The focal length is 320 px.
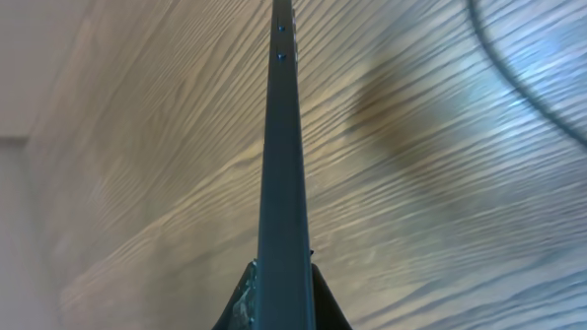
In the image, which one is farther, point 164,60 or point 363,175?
point 164,60

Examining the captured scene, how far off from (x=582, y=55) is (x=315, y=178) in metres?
0.184

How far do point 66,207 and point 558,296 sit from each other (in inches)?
30.27

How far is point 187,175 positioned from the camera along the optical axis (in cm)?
38.4

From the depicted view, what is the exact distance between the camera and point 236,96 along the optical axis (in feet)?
1.063

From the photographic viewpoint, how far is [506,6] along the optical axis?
184mm

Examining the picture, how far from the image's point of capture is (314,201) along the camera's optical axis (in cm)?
27.6

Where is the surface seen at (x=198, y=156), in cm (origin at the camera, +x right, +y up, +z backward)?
(-10.9, 1.0, -36.9)

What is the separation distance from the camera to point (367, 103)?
24.0cm

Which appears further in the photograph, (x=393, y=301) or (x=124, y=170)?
(x=124, y=170)

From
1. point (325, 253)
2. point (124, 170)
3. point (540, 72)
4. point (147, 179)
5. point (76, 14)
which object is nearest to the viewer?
point (540, 72)

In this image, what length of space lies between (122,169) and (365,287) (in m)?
0.403

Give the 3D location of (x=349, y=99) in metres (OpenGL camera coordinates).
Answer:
(0.044, 0.051, -0.248)

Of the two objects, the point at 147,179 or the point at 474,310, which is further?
the point at 147,179

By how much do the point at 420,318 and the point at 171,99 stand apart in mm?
350

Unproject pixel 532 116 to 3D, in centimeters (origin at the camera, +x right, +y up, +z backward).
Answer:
(13.6, 2.8, -18.1)

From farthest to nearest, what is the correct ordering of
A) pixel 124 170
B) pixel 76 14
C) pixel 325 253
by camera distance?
pixel 76 14 > pixel 124 170 > pixel 325 253

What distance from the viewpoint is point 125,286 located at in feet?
1.667

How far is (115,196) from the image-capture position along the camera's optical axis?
506 mm

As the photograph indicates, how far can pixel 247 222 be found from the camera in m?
0.329

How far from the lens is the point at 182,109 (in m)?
0.382

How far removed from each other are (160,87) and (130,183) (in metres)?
0.160

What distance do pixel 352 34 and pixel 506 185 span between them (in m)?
0.148
